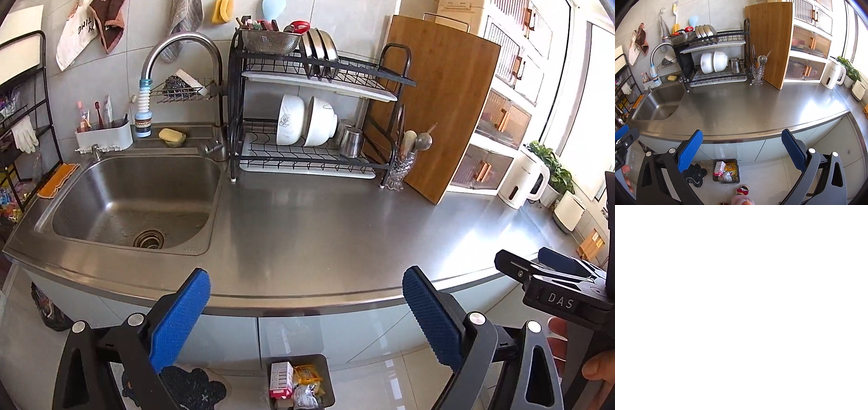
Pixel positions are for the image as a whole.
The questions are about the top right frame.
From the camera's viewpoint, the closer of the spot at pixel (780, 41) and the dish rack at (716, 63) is the spot at pixel (780, 41).
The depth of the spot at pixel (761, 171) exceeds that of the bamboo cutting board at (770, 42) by 44cm.
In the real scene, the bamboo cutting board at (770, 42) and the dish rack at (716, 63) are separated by 34cm, point to point.
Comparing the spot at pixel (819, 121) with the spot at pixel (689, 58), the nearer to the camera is the spot at pixel (819, 121).
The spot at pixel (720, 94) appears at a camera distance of 53cm.
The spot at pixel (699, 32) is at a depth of 36cm.
